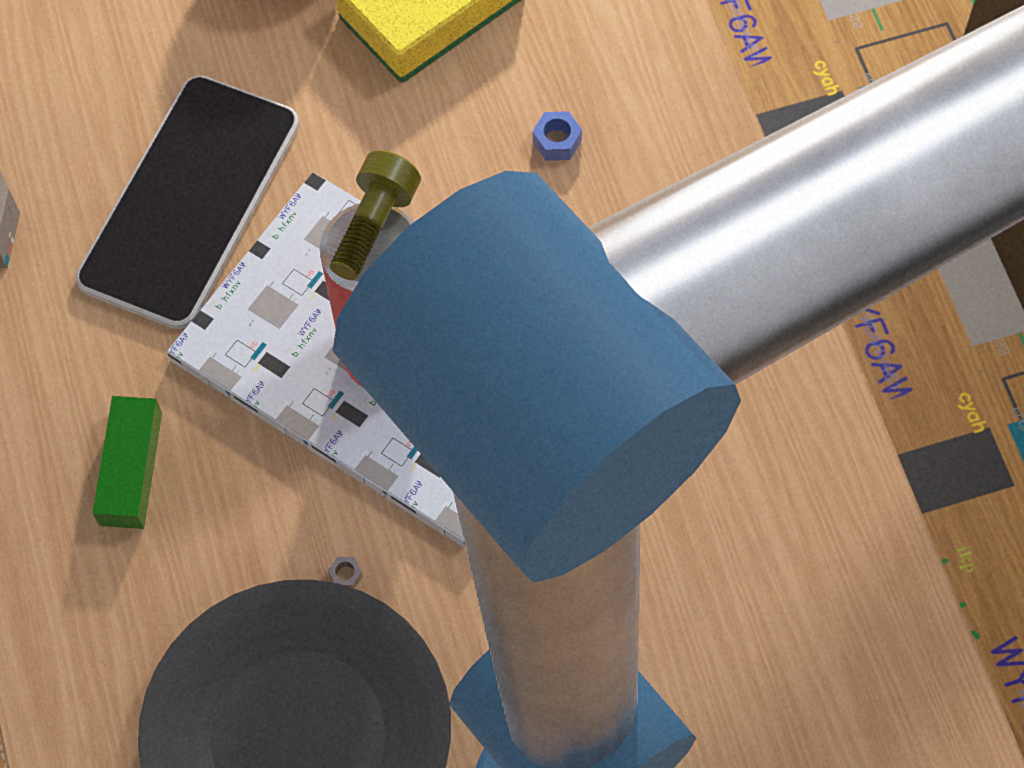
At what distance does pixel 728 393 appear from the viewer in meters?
0.556

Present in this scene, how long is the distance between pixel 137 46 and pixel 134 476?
294mm

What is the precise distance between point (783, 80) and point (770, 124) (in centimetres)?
5.0

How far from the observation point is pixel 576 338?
1.764ft

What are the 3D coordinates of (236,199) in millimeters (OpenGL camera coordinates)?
(-162, 109, -1248)

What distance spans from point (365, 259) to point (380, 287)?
509mm

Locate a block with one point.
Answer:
(127, 462)

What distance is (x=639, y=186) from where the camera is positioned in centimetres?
125.7

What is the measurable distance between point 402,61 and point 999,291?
2.718ft

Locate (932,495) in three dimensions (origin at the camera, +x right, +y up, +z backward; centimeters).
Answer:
(36.4, -9.7, -183.4)

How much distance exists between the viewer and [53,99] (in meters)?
1.287

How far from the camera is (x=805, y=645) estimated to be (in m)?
1.141

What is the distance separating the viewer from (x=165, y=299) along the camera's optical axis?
122.2 centimetres

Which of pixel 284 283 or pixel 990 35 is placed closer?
pixel 990 35

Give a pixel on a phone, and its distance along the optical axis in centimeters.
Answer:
(188, 202), 124.8 centimeters

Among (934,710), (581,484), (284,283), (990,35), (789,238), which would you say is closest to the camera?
(581,484)

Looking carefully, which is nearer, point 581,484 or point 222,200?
point 581,484

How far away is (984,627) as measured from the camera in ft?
5.857

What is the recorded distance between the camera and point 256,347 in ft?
3.950
